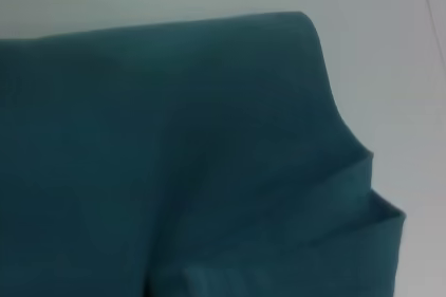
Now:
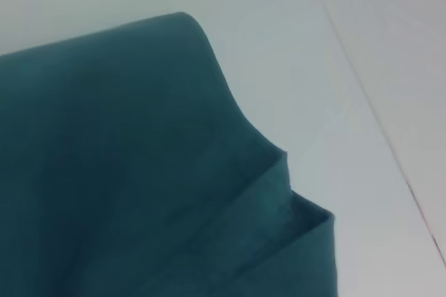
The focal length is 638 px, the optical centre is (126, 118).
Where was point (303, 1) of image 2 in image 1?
[415, 20]
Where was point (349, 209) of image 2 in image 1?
[422, 219]
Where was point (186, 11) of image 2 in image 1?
[304, 10]
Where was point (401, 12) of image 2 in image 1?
out of view
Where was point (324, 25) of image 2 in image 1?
[431, 46]
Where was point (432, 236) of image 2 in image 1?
out of view
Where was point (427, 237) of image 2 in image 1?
out of view
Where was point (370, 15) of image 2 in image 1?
out of view
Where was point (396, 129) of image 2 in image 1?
out of view
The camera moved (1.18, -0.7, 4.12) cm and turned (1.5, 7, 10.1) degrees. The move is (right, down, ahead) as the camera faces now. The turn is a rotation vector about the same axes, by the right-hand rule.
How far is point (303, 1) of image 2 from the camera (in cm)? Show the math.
Same point in image 1: (415, 20)
Lens distortion: small
Without the rotation = (415, 20) rotated by (-1.5, -7, -10.1) degrees = (306, 1)
Parallax in x = 306 − 303 = 3 px, too small to triangulate
Depth ≈ 40.3 cm
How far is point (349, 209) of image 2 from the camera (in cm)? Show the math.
Same point in image 1: (422, 219)
Lens distortion: too large to triangulate
Depth ≈ 32.8 cm
